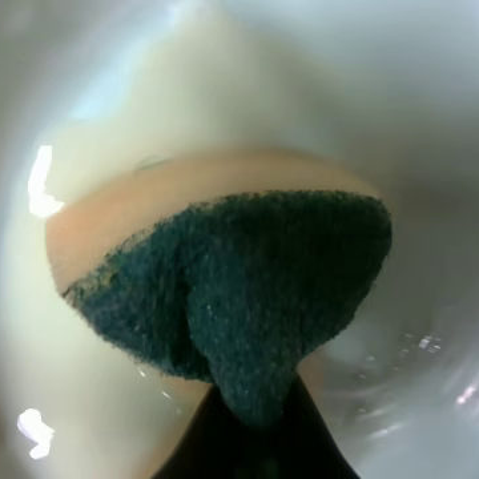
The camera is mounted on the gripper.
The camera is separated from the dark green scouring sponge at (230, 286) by 7.7 cm.
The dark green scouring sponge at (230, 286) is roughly 4.1 cm across.
